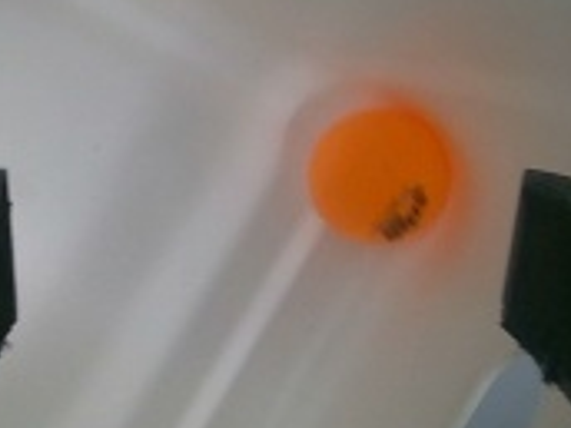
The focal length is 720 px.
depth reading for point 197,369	240 millimeters.
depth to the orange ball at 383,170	237 millimeters.
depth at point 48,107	230 millimeters.
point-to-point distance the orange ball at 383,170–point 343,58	39 millimeters.
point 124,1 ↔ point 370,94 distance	86 millimeters.
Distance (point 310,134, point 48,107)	87 millimeters.
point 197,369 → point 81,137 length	86 millimeters.
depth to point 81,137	232 millimeters.
